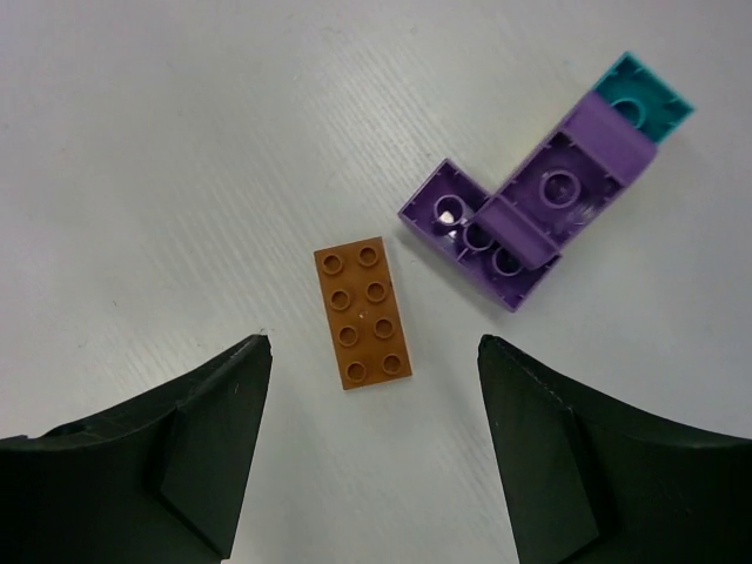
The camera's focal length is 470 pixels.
**If the image's left-right axis were reversed, which side of the teal brick at (644, 96) would the brown brick at (362, 314) be on: left or right?
[A] left
[B] right**
[B]

**Knock the brown brick at (362, 314) into the teal brick at (644, 96): which way does the teal brick at (644, 96) go on camera, left or right?
[A] right
[B] left**
[A]

